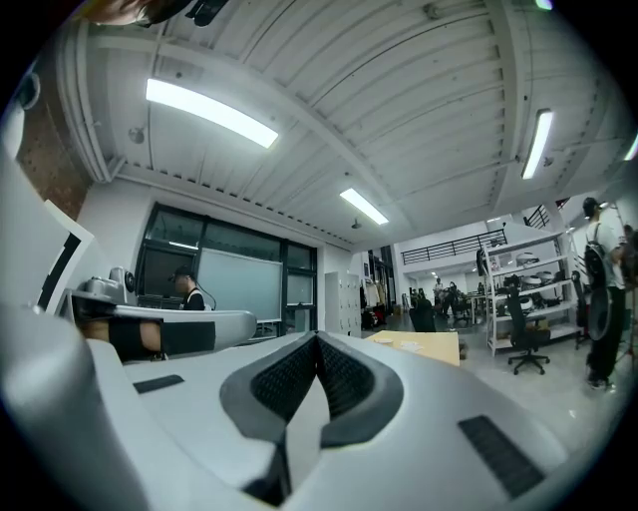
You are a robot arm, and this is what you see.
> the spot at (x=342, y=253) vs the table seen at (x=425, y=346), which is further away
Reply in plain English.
In this photo, of the spot at (x=342, y=253) and the table seen at (x=425, y=346), the more distant one is the spot at (x=342, y=253).
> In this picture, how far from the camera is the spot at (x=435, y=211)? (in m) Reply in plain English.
In camera coordinates, the spot at (x=435, y=211) has a depth of 2.56m.
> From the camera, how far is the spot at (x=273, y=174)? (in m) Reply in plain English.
Seen from the camera, the spot at (x=273, y=174) lies at a depth of 1.85m.
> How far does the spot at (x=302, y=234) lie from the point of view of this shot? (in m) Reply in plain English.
The distance from the camera to the spot at (x=302, y=234) is 3.23m.
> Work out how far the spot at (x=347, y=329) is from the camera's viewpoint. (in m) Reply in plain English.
In camera coordinates, the spot at (x=347, y=329) has a depth of 3.11m.
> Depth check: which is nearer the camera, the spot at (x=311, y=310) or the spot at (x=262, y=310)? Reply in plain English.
Out of the spot at (x=311, y=310) and the spot at (x=262, y=310), closest to the camera is the spot at (x=262, y=310).
